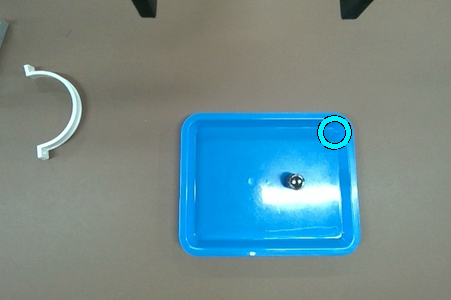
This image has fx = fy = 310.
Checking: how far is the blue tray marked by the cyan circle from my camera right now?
626 millimeters
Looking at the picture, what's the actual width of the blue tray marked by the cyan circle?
333 millimeters
